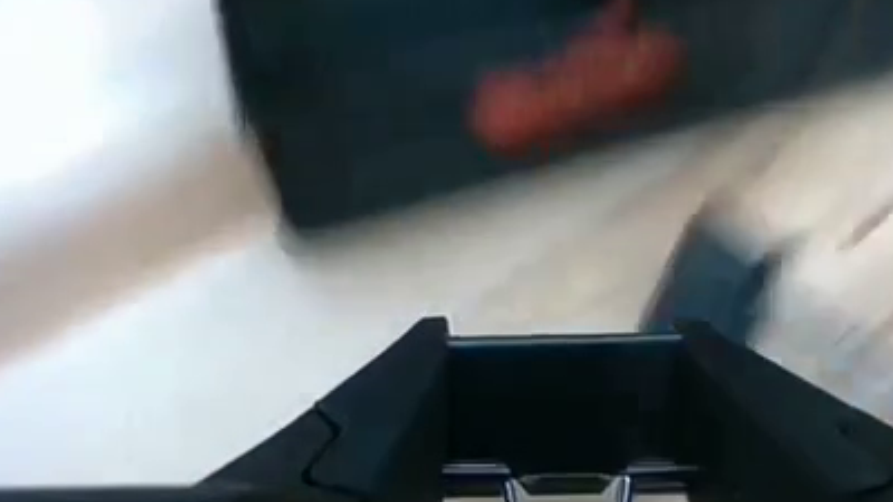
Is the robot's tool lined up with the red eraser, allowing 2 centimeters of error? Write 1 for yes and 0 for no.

0

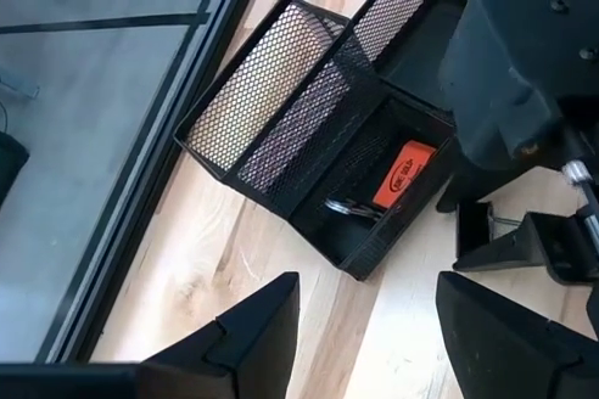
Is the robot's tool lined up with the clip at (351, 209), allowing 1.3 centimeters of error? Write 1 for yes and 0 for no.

0

